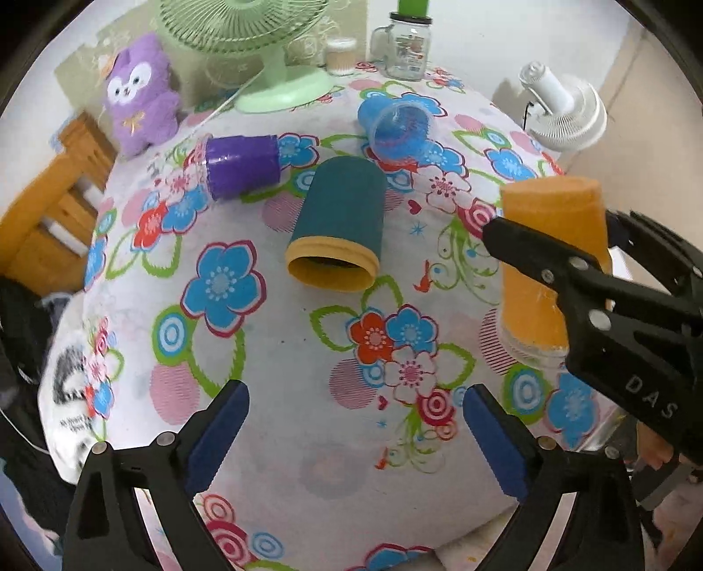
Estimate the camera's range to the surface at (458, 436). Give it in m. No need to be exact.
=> 0.18
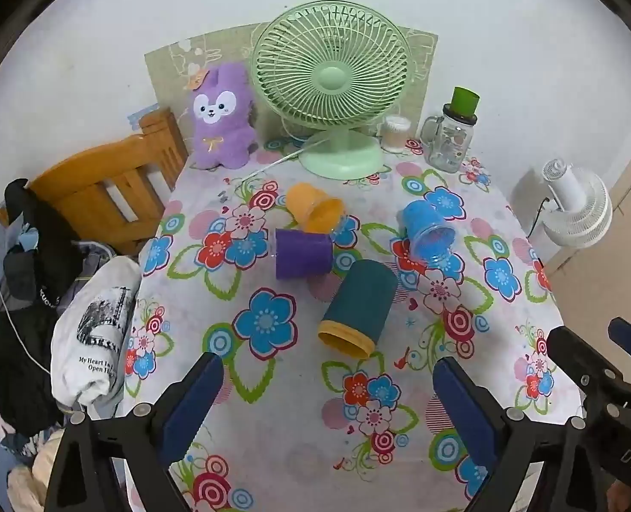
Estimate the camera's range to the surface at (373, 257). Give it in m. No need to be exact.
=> 0.38
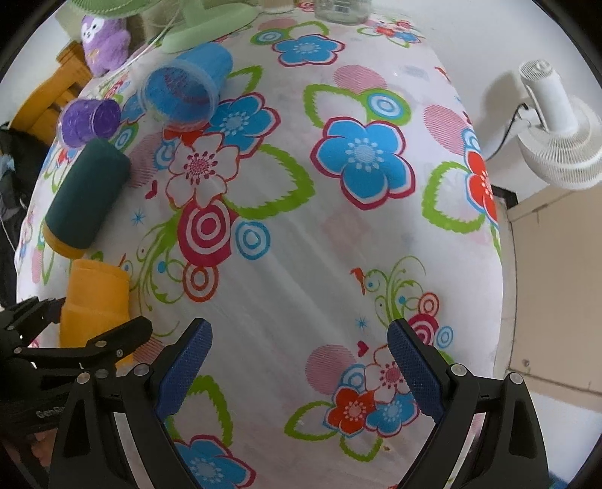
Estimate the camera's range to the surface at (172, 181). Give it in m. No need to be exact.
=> 0.17
